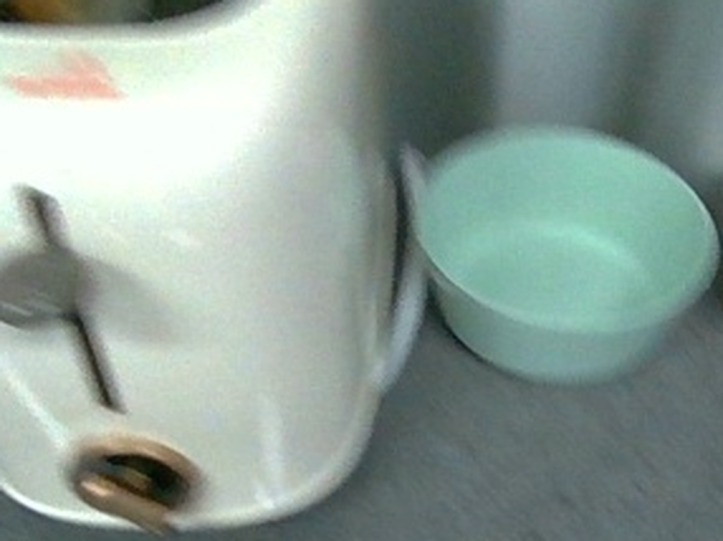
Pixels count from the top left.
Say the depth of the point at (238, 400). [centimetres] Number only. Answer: 29.2
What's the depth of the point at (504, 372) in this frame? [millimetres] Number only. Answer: 414
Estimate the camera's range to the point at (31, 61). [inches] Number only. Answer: 9.9
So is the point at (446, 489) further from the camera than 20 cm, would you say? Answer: yes
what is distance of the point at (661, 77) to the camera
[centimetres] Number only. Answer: 50.7
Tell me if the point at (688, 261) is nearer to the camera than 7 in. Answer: no
